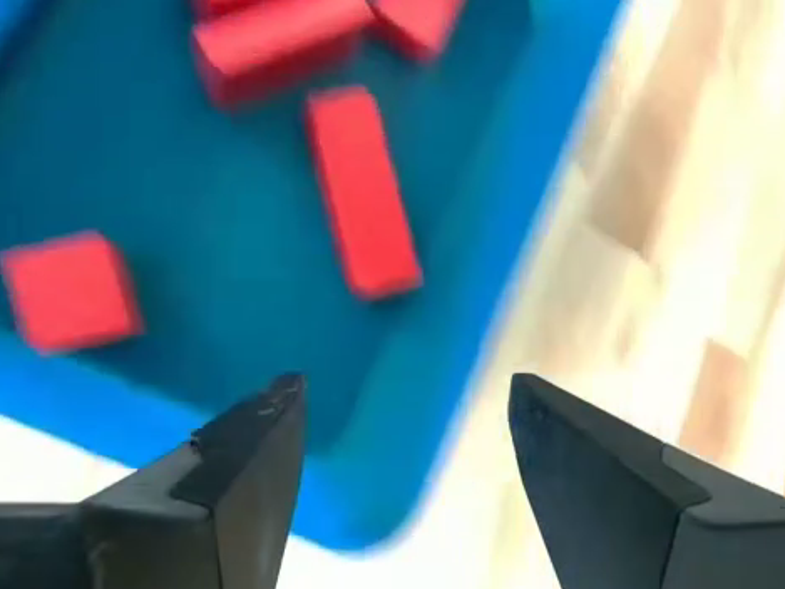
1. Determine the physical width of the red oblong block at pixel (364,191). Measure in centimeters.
about 2.7 centimeters
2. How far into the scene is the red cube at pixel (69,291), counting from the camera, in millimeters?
about 167 millimeters
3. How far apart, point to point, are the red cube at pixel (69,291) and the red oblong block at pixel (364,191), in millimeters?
about 104 millimeters
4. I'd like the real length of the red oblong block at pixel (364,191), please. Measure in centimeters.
about 7.9 centimeters
